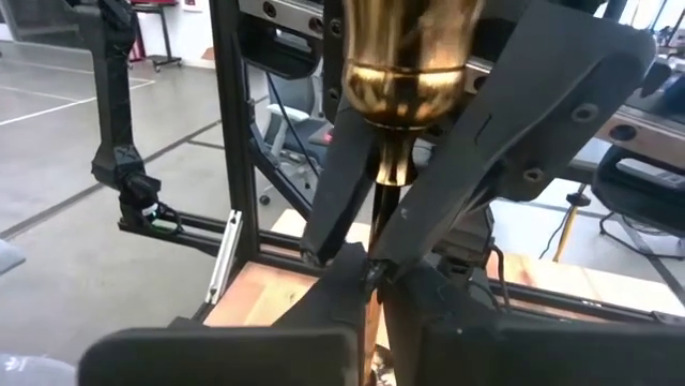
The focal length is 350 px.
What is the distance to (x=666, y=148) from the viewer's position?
0.100m

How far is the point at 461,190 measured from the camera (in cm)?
7.7

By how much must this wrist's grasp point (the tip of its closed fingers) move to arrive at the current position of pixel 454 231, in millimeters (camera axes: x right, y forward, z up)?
(156, 389, -34)

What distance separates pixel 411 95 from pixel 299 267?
564 millimetres

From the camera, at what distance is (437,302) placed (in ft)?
0.215

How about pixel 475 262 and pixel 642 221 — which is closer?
pixel 642 221

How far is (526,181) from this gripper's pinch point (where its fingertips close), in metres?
0.055

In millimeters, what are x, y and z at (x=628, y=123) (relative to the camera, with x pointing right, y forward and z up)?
(84, 99, 21)

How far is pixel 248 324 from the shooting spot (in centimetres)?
51.3

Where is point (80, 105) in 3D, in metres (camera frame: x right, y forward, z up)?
(-2.731, 3.607, 0.940)

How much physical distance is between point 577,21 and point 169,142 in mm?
3281

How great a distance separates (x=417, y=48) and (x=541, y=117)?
0.113 feet

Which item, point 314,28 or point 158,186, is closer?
point 314,28

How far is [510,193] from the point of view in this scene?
11.7 centimetres

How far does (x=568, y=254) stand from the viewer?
6.580ft

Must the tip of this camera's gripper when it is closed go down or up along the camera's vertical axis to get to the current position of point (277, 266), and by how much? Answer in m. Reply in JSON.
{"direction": "down", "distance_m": 0.110}

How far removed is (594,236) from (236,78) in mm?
2497

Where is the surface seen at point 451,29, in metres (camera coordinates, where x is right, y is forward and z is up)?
(0.022, 0.068, 0.033)

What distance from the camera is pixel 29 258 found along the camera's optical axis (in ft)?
5.561

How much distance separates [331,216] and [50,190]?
2.839 meters

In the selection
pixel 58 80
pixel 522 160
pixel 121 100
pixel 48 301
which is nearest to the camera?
pixel 522 160

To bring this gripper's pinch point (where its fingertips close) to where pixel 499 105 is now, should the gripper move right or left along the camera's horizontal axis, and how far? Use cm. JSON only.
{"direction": "right", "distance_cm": 2.7}

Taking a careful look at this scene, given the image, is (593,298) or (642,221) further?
(593,298)

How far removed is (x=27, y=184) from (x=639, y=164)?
3.046 m

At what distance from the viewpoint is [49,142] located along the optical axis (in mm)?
2818

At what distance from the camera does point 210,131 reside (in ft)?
10.590

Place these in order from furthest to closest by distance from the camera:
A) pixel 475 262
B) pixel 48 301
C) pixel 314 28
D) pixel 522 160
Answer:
pixel 48 301
pixel 475 262
pixel 314 28
pixel 522 160
